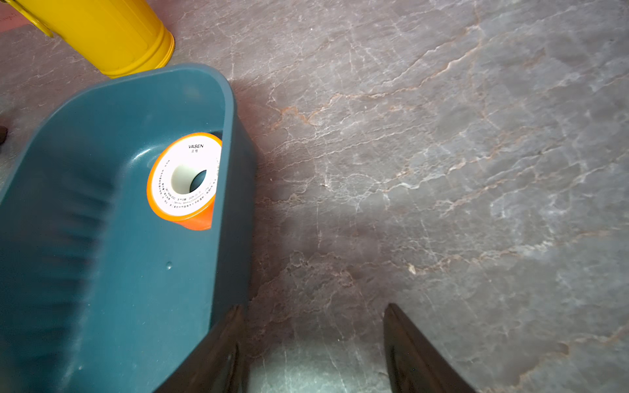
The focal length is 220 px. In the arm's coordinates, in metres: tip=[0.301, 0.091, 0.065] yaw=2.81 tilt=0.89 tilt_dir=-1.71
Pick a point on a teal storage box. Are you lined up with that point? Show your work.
Teal storage box: pixel (119, 285)
Going straight down, the gripper lands at: (329, 310)
Offset right in the image: about -0.168 m
Offset up in the image: about 0.013 m
Image right, in the arm's axes = (cos(yaw), sin(yaw)) = (cos(2.81), sin(2.81)) = (-0.946, 0.326)
Image up, in the arm's axes = (-sin(yaw), cos(yaw)) = (-0.326, -0.946)
Move = offset right * image right + offset up * image up = -0.168 * (-0.946, 0.326) + 0.013 * (-0.326, -0.946) = (0.155, -0.067) m
Goal = tip + move = (0.301, 0.091) + (0.155, -0.067) = (0.456, 0.024) m
Distance to move = sqrt(0.155^2 + (-0.067)^2) = 0.169 m
Lined up (within 0.02 m)? 0.169 >= 0.02, so no
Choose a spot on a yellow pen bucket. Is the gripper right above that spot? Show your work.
Yellow pen bucket: pixel (116, 31)
Going straight down, the gripper lands at: (329, 310)
Offset right in the image: about -0.204 m
Offset up in the image: about 0.234 m
Image right, in the arm's axes = (cos(yaw), sin(yaw)) = (cos(2.81), sin(2.81)) = (-0.946, 0.326)
Image up, in the arm's axes = (-sin(yaw), cos(yaw)) = (-0.326, -0.946)
Move = offset right * image right + offset up * image up = -0.204 * (-0.946, 0.326) + 0.234 * (-0.326, -0.946) = (0.117, -0.288) m
Goal = tip + move = (0.301, 0.091) + (0.117, -0.288) = (0.418, -0.197) m
Distance to move = sqrt(0.117^2 + (-0.288)^2) = 0.311 m
Lined up (within 0.02 m)? 0.311 >= 0.02, so no
